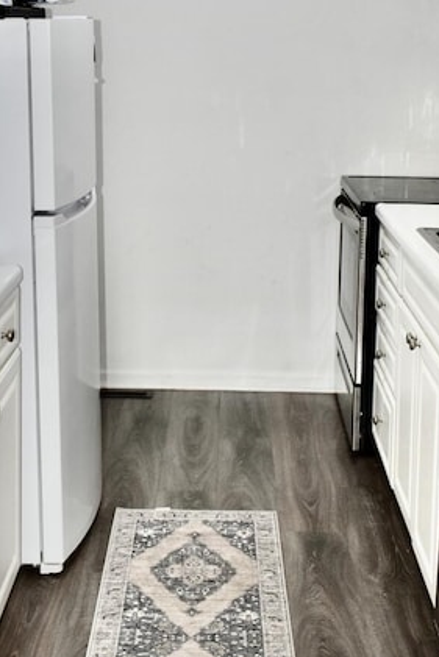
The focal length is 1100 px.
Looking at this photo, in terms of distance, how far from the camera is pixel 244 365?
4.59 m

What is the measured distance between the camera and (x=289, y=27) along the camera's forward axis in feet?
14.0

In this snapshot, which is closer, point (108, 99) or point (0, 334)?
point (0, 334)

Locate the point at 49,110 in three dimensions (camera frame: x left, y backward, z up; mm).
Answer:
(437, -2767, 559)

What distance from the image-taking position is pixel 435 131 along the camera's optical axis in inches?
172

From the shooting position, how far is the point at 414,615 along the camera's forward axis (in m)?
2.93

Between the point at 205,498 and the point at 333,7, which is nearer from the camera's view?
the point at 205,498

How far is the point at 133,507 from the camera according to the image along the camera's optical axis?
11.6 feet

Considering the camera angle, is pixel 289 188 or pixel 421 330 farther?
pixel 289 188

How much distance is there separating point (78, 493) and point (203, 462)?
31.5 inches

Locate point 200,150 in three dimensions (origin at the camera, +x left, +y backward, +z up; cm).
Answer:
(7, -437, 71)

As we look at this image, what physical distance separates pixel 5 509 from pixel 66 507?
0.30m

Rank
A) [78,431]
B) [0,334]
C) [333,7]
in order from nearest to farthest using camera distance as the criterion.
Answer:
[0,334]
[78,431]
[333,7]

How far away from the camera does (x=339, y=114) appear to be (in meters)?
4.34

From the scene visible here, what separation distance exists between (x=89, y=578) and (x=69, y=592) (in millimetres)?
91

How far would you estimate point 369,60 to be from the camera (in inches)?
169

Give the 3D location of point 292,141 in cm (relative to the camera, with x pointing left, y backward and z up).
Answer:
(-30, -437, 75)

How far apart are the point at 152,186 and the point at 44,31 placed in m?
1.72

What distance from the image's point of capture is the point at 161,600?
2973 millimetres

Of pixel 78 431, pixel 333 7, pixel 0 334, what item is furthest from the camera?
pixel 333 7

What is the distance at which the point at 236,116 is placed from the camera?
171 inches

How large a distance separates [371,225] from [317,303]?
90cm

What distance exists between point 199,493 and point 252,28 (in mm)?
1829
